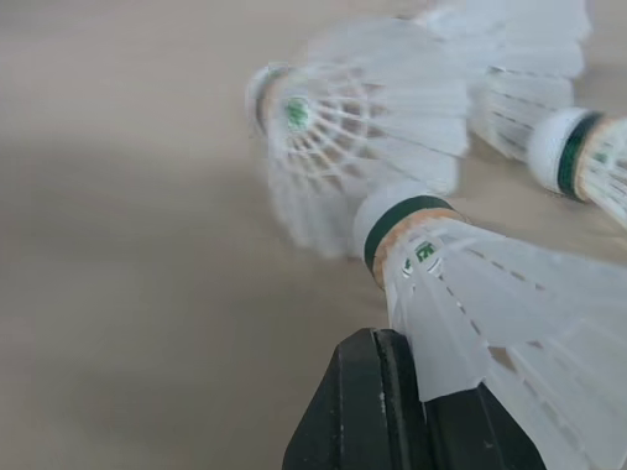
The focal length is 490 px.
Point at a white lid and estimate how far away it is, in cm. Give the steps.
Position in the image: (549, 136)
Endpoints: (538, 181), (564, 108)
Apparent span = sqrt((564 - 538)^2 + (181 - 108)^2) = 77 px
True span: about 2.3 cm
Distance from the camera = focal length * true span / apparent span = 490 * 2.3 / 77 = 14.6 cm
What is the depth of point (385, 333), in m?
0.085
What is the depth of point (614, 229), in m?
0.147
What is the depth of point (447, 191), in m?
0.158
